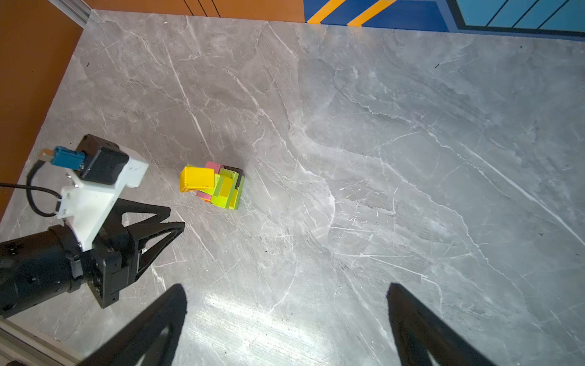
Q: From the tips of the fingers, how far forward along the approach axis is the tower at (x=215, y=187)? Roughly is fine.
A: 20 cm
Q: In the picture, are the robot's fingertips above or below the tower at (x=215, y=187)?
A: Below
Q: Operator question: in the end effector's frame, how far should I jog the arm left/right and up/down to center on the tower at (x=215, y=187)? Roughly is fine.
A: Left 10 cm; down 6 cm
